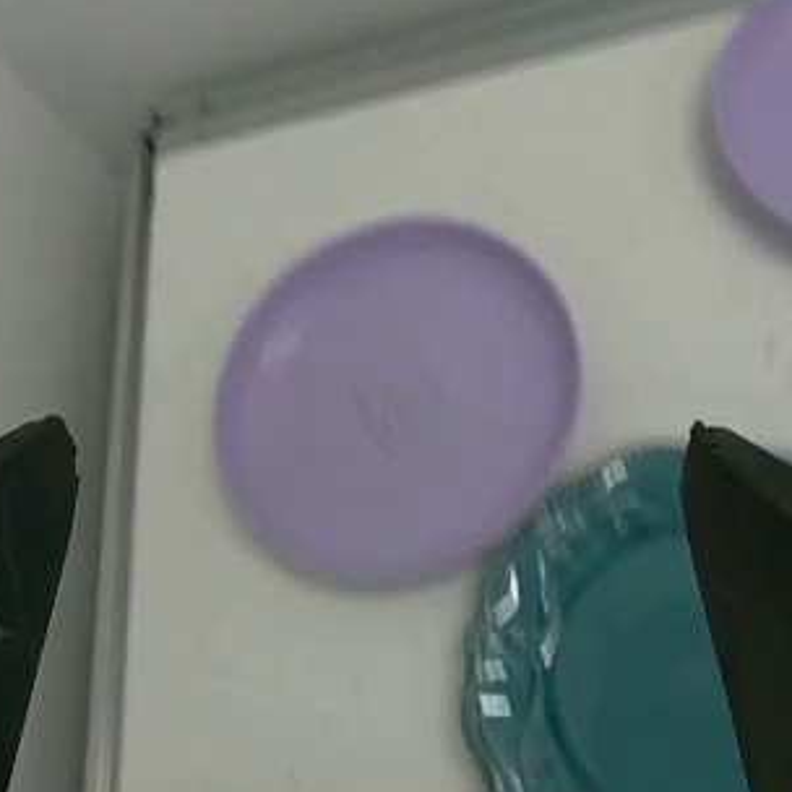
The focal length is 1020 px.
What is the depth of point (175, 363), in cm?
59.7
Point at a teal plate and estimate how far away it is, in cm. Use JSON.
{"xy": [595, 717], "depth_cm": 44.3}
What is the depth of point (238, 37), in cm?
69.1
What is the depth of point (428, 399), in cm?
53.3
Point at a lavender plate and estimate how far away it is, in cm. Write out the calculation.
Position in the image: (399, 392)
Edge pixels: (311, 571), (481, 231)
Size in the image = √((481 − 311)² + (571 − 231)²) = 380 px
True size ≈ 19.8 cm
Depth = focal length × true size ÷ size in the image = 1020 × 19.8 ÷ 380 = 53.1 cm
